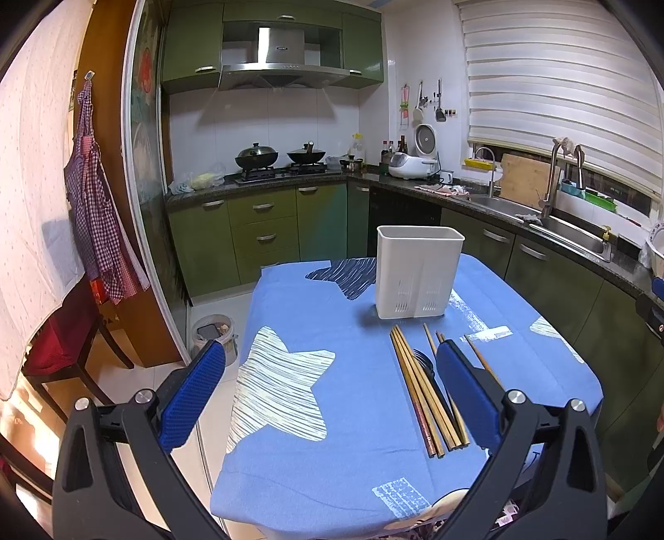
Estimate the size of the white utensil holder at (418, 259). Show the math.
Physical size ≈ 16.2 cm
Edge pixels: (418, 317), (421, 226)
Apparent size = √((421 − 418)² + (317 − 226)²) = 91 px
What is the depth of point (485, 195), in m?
1.205
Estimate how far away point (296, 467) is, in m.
0.215
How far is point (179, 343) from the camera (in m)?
1.093
